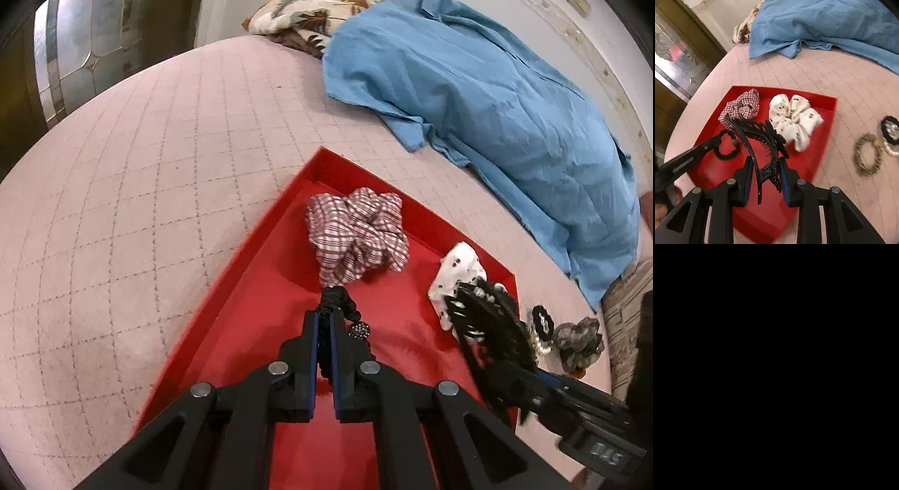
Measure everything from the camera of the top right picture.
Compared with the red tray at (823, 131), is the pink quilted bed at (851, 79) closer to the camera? nope
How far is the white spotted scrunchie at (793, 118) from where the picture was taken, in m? Roughly 0.175 meters from the viewpoint.
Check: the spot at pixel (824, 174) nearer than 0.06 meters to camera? nope
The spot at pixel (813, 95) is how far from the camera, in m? 0.177 meters or so.
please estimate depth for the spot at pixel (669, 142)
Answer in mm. Approximately 351 millimeters.
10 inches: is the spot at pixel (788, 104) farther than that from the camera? nope
